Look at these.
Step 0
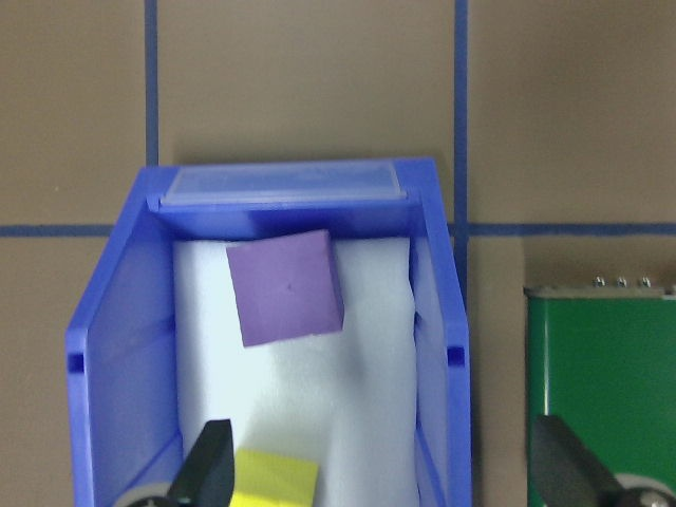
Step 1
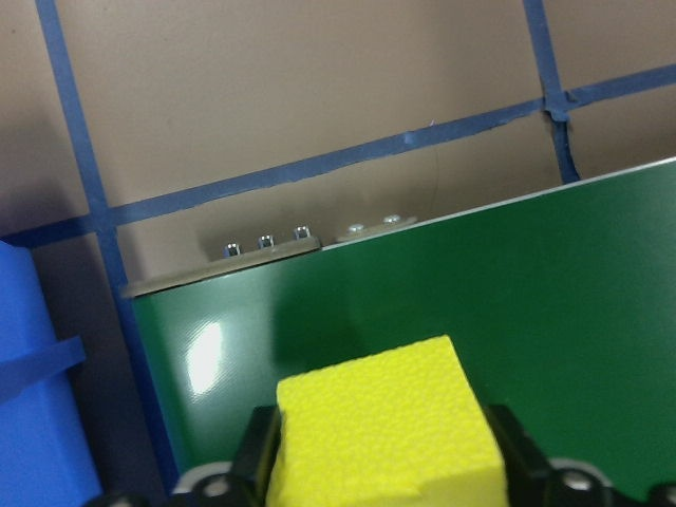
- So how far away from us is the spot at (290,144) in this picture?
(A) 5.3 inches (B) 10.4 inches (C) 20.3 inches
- (B)
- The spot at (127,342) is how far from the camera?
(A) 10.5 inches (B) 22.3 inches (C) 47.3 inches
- (A)
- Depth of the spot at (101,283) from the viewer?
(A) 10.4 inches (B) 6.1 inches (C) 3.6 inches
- (A)
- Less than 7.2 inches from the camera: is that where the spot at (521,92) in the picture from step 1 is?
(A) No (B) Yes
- (A)
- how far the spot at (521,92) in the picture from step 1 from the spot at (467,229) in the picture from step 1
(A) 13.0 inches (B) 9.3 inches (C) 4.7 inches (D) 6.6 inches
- (C)
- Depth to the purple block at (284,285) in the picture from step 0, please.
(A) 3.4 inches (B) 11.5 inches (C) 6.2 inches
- (B)
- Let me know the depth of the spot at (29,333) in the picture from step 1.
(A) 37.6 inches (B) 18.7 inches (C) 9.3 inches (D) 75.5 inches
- (C)
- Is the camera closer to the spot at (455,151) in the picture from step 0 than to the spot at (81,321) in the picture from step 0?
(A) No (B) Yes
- (A)
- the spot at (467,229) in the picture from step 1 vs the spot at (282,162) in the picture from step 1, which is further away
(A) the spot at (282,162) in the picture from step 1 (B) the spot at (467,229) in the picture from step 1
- (A)
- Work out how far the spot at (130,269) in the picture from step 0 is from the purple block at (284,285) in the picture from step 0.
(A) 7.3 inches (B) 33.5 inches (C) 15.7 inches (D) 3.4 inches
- (D)
